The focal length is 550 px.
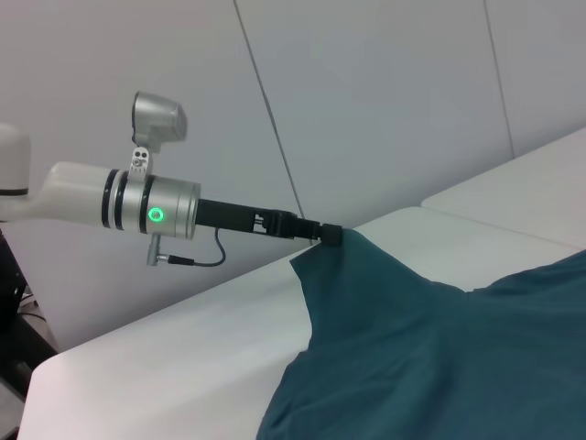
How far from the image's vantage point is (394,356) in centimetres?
48.0

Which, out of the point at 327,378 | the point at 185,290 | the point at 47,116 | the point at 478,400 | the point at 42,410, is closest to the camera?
the point at 478,400

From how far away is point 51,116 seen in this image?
2.434 ft

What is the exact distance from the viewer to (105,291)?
0.822 meters

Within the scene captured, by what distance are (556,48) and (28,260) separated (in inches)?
35.15

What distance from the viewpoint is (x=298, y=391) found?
47.1cm

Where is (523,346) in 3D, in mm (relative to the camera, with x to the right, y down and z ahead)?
(178, 99, 444)

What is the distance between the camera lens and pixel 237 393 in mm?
531

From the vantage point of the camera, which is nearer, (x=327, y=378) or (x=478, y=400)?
(x=478, y=400)

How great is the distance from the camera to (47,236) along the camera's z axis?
780mm

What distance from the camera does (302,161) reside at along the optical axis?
0.862 metres

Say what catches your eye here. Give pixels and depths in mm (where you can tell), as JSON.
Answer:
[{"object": "shirt", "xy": [439, 358], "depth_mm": 459}, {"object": "green light", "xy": [157, 215]}, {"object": "table", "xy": [166, 358], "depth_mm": 652}]

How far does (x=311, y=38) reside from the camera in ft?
2.687

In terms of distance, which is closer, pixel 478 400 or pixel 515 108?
pixel 478 400

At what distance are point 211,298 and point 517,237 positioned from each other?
41.0 centimetres

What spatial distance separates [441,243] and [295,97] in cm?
31.3

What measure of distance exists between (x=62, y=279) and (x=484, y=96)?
2.354 feet

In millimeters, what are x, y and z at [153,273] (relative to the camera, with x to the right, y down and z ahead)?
(-217, 77, 836)
